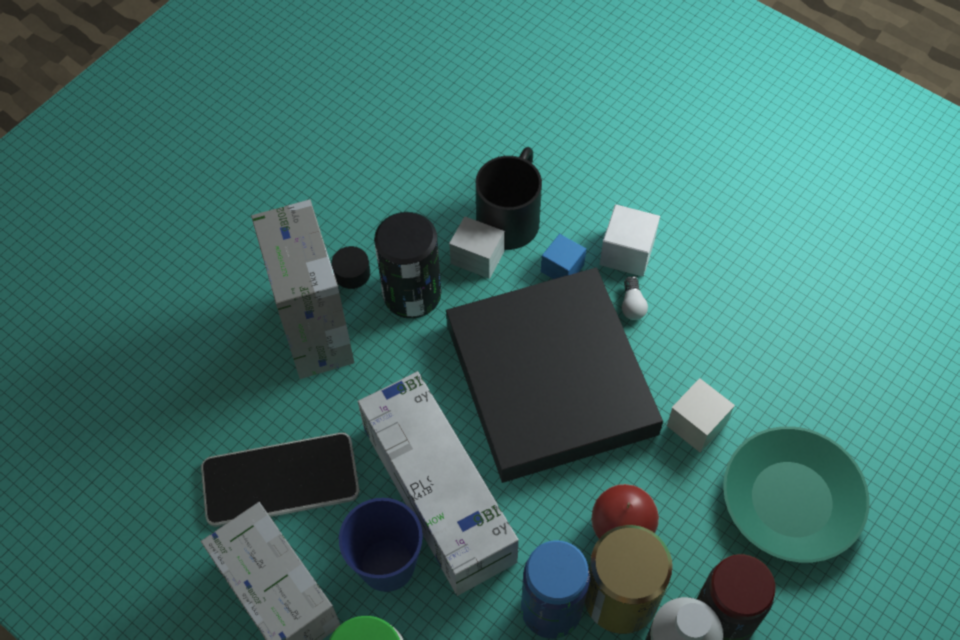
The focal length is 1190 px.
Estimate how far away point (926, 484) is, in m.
1.23
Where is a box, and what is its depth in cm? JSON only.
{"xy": [304, 288], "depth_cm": 115.9}
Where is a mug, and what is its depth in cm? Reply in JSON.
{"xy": [508, 191], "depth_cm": 139.6}
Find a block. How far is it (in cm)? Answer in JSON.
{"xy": [477, 247], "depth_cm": 132.5}
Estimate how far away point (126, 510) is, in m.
1.22
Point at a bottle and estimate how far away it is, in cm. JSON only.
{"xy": [685, 622], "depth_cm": 102.7}
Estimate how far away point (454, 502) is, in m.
1.15
